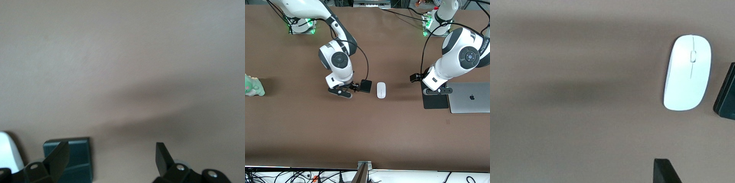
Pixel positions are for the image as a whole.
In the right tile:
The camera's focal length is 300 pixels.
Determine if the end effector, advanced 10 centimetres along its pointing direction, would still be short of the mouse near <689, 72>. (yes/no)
Yes
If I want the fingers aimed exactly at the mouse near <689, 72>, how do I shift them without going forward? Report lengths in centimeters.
15.1 to the right, then 1.5 up
